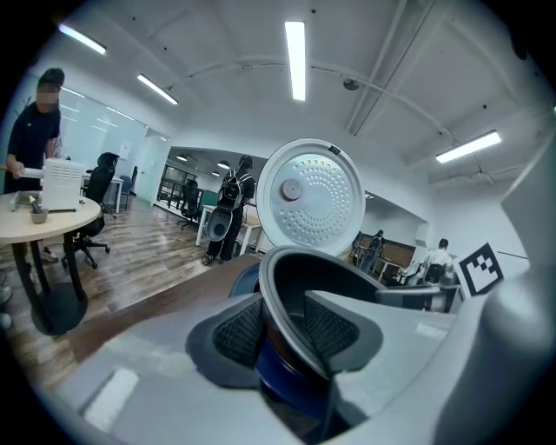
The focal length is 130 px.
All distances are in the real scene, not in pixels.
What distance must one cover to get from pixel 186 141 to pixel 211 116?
1095 millimetres

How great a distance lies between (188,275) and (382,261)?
4623 mm

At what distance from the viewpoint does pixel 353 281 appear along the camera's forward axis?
0.18 meters

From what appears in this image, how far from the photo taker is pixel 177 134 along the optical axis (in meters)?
3.10

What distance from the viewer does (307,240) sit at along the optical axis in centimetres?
27.6

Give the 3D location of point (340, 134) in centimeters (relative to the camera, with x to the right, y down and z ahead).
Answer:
(129.7, -215.2, 249.2)

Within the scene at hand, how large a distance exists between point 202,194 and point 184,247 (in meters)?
1.72

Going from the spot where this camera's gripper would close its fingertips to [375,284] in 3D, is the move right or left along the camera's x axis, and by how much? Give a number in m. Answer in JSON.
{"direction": "right", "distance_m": 0.127}

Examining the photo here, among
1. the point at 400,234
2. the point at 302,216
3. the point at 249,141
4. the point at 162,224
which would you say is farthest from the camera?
the point at 400,234

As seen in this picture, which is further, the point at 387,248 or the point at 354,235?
the point at 387,248

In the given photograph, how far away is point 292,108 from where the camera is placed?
8.185 ft

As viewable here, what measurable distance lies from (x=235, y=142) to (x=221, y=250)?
2.74 metres

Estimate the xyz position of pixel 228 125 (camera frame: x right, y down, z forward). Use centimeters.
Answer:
(-146.6, -274.9, 283.6)

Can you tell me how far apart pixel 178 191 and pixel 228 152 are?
2508 millimetres

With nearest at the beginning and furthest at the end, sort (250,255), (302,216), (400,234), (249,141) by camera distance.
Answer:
(302,216) → (250,255) → (249,141) → (400,234)

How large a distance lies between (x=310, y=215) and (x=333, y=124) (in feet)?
11.20

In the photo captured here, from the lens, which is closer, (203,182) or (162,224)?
(162,224)

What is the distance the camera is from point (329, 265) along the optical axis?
17.6cm

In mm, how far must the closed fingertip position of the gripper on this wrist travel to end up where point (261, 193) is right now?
170

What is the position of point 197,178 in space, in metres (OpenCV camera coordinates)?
(-4.493, -2.580, 5.894)

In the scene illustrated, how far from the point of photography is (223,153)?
10.428 feet

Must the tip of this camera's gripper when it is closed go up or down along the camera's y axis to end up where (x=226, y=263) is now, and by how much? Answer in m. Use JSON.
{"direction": "down", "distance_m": 0.114}

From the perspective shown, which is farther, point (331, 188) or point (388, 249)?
point (388, 249)

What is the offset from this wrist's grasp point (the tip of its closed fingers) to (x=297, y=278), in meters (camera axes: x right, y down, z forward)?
(0.010, 0.012, 0.051)

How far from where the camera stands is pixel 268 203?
0.24 metres

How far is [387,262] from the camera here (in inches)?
122.81

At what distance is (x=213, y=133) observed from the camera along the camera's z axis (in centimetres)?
293.4
